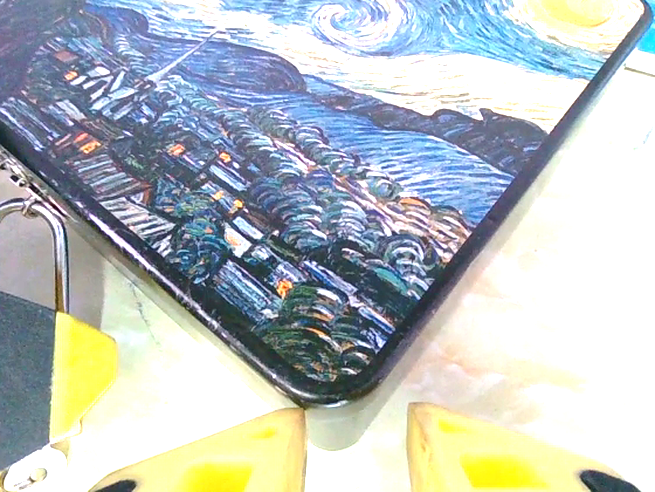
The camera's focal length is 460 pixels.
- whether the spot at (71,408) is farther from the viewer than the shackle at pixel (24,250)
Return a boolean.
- false
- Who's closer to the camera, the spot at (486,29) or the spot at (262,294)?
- the spot at (262,294)
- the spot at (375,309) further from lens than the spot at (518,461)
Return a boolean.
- true
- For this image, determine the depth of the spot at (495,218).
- 10.6 centimeters
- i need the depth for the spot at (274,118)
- 12.6 centimeters
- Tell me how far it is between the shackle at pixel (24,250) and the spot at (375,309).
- 18.6 centimeters
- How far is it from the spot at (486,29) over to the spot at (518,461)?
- 13.0 centimeters
